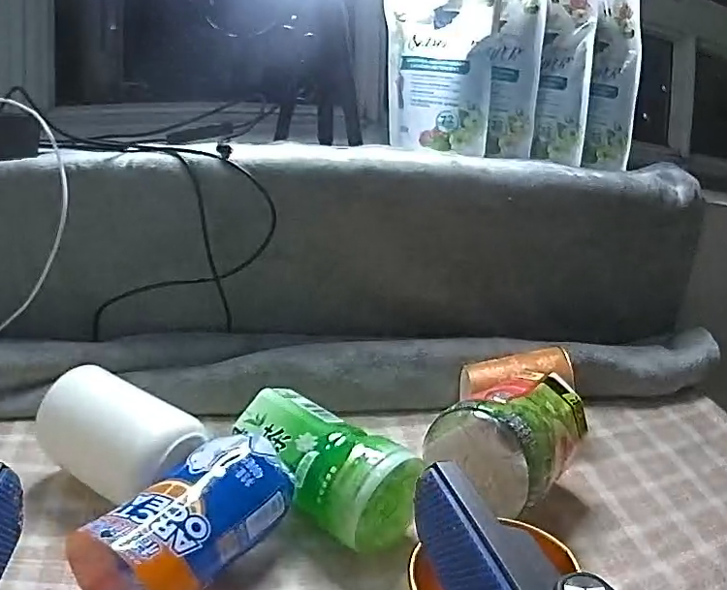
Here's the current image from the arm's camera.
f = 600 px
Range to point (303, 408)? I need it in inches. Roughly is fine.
14 in

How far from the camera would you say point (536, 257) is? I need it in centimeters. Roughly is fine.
53 cm

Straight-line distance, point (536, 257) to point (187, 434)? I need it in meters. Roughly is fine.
0.35 m

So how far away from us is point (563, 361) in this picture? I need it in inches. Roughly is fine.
18 in

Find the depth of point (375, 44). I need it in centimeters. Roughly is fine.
110 cm

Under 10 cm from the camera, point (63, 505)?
no

